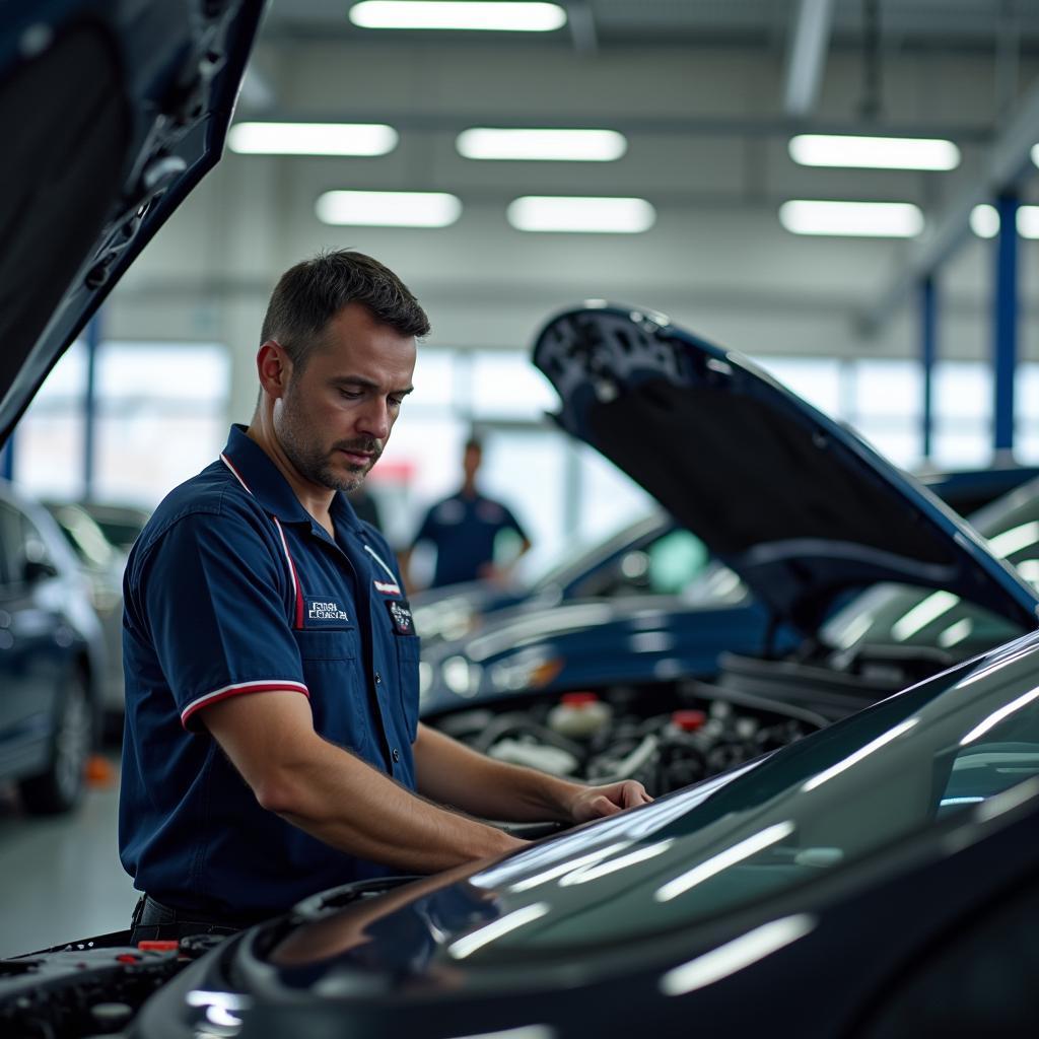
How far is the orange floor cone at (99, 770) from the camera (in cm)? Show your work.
Edge pixels: (100, 755), (100, 789)
Physical span: about 17.3 cm
Apparent span = 789 - 755 = 34 px
Focal length: about 1290 px
Depth = focal length * physical span / apparent span = 1290 * 17.3 / 34 = 656.4 cm
